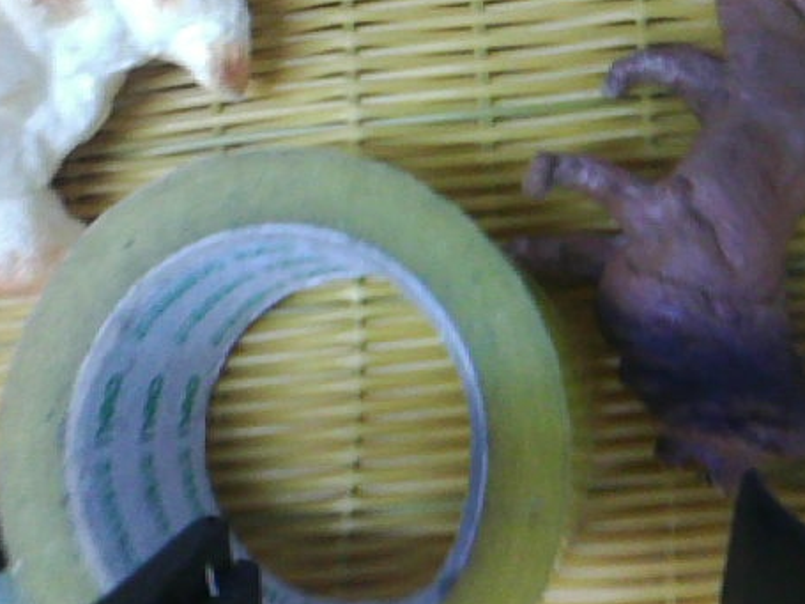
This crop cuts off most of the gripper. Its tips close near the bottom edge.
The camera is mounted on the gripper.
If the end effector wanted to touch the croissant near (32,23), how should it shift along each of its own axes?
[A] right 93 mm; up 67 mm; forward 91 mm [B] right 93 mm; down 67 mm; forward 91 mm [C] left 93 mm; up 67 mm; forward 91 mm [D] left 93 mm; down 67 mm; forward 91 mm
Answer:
C
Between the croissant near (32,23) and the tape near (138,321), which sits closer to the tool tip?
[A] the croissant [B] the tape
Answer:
B
